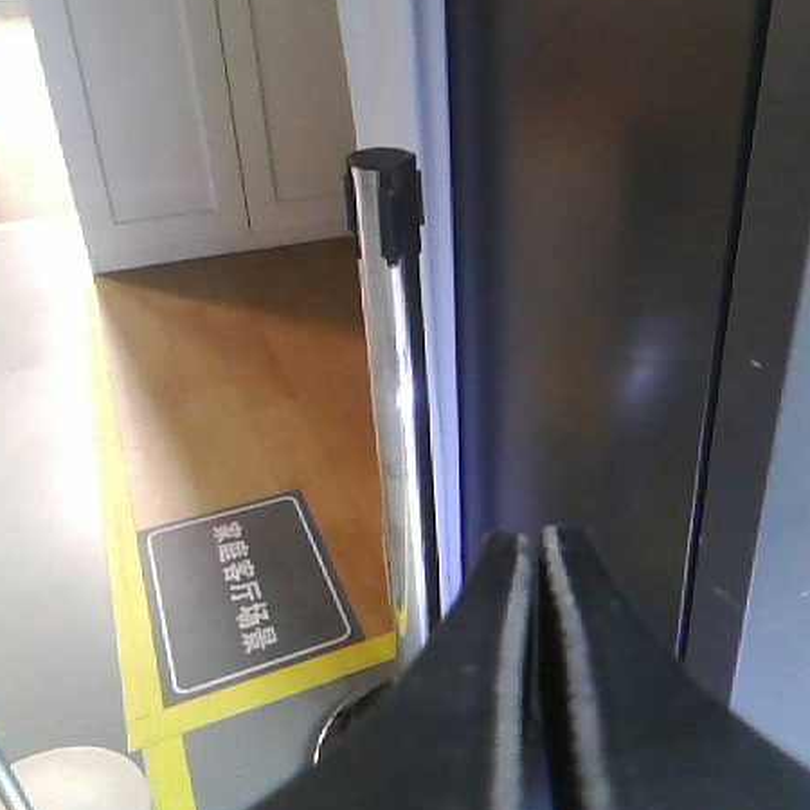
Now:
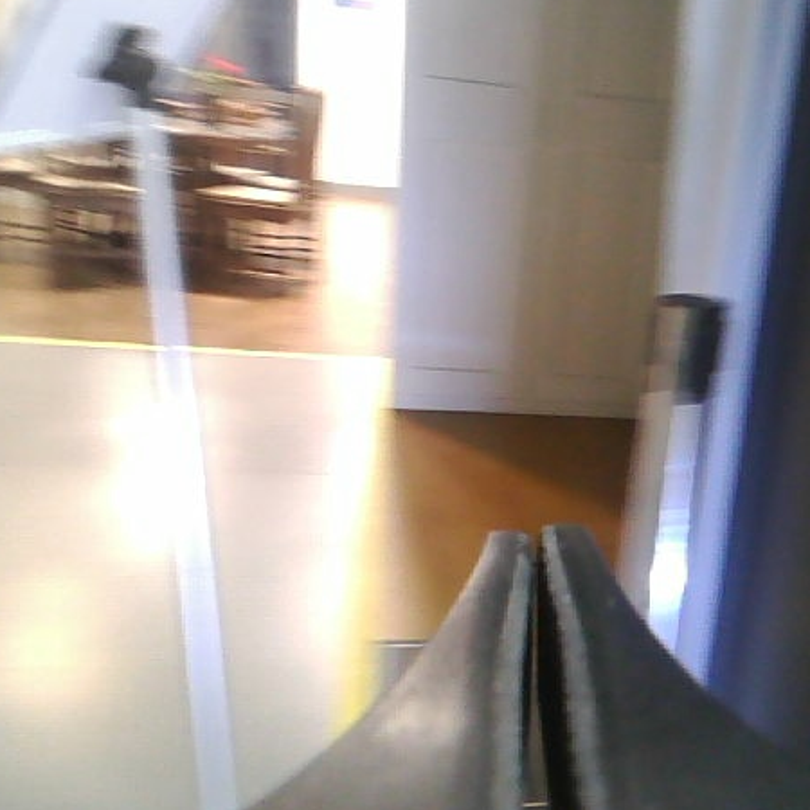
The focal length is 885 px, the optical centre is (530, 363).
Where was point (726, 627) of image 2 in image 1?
[481, 448]
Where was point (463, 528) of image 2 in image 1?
[212, 389]
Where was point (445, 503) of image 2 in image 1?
[186, 367]
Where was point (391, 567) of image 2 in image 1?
[142, 451]
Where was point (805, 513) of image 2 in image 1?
[529, 340]
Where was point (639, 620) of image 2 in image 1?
on the gripper
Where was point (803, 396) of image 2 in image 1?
[509, 224]
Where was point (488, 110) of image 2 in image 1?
out of view
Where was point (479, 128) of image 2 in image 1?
out of view
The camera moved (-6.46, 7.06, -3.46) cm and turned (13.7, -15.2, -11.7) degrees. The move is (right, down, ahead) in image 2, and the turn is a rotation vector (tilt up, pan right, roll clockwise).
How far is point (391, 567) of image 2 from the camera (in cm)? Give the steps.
Same point in image 1: (142, 451)
Lens distortion: small
With the camera's turn undone = (142, 451) rotated by (-13.7, 15.2, 11.7) degrees = (357, 602)
Disparity in y = 602 - 567 = 35 px
Pixels from centre = 602 - 363 = 239 px
Depth = (focal length * move down - pixels from centre * move ahead) / disparity = (885 * 7.06 - 239 * (-3.46)) / 35 = (6248.1 - (-826.94)) / 35 = 7075.04 / 35 = 202.1 cm
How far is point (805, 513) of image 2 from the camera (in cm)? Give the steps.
Same point in image 1: (529, 340)
Lens distortion: small
With the camera's turn undone = (529, 340) rotated by (-13.7, 15.2, 11.7) degrees = (754, 583)
Disparity in y = 583 - 513 = 70 px
Pixels from centre = 583 - 363 = 220 px
Depth = (focal length * move down - pixels from centre * move ahead) / disparity = (885 * 7.06 - 220 * (-3.46)) / 70 = (6248.1 - (-761.2)) / 70 = 7009.3 / 70 = 100.1 cm
